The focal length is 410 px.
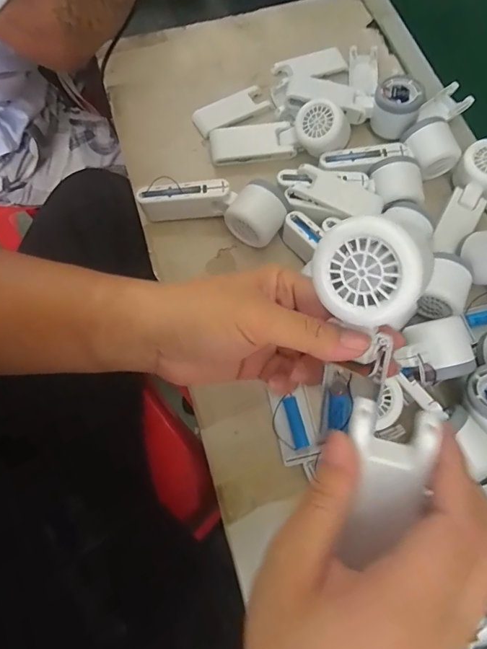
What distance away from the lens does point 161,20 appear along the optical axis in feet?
1.873

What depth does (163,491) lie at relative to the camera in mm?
630

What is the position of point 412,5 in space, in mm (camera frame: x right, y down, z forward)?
(652, -1233, 1459)

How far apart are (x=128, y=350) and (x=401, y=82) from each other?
462 millimetres

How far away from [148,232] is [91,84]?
1.810ft

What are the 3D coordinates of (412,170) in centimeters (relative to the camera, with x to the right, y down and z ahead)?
(19.6, -18.0, 45.3)

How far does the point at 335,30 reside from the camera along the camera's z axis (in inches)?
22.20

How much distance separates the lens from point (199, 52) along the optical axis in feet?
1.815

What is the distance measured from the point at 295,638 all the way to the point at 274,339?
13.1 centimetres

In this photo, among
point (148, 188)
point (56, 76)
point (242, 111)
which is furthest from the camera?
point (56, 76)

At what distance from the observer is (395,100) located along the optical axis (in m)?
0.469

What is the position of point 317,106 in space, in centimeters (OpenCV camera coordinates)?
(8.6, -25.2, 44.8)

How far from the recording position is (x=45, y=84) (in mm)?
673

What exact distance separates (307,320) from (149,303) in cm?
9.4

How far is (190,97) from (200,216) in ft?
0.615

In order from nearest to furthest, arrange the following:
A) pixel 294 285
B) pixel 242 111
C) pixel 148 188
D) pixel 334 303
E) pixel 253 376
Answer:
pixel 334 303, pixel 294 285, pixel 253 376, pixel 148 188, pixel 242 111

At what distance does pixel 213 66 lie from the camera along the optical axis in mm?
545

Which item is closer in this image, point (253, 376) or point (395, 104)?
point (253, 376)

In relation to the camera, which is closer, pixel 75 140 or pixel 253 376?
pixel 253 376

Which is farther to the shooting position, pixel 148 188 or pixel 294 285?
pixel 148 188

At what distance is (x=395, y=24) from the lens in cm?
58.3

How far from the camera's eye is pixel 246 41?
0.565 m

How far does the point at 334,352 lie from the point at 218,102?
17.17 inches
